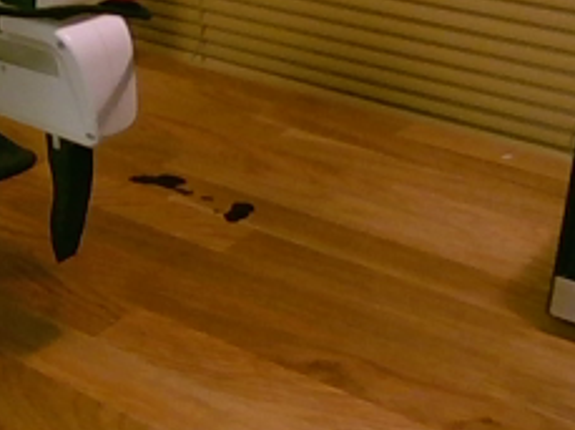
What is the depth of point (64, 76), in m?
0.573
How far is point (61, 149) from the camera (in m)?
0.612
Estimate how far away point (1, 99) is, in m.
0.617
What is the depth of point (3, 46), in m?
0.599
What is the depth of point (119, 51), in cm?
57.2
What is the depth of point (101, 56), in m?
0.562
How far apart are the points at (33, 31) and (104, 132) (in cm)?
6.9
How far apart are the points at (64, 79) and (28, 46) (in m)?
0.033
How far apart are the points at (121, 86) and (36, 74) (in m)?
0.053
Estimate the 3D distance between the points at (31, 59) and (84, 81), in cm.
5.0
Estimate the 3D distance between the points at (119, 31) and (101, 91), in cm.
3.7
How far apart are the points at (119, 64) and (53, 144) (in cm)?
7.4
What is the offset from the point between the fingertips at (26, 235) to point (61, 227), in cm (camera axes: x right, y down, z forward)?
3.3, -0.3, -4.7
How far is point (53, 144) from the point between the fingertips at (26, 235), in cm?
9.9
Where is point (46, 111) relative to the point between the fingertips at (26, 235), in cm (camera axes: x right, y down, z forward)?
3.4, -7.0, -9.6
